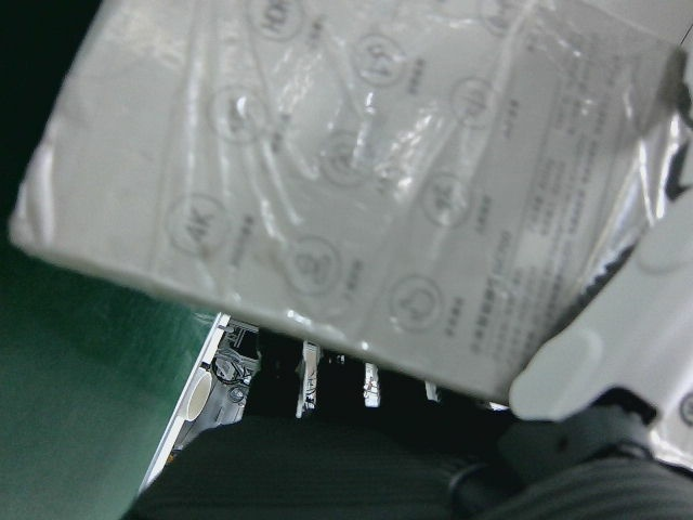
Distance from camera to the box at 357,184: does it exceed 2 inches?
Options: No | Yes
Yes
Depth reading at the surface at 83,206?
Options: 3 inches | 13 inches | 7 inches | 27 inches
3 inches
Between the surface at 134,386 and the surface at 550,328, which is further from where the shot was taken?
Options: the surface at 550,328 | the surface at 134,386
the surface at 134,386
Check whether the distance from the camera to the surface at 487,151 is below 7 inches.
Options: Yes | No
Yes
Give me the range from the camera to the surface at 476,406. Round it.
4 inches
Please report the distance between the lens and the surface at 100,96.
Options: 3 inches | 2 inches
3 inches
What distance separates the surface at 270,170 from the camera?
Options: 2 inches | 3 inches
3 inches
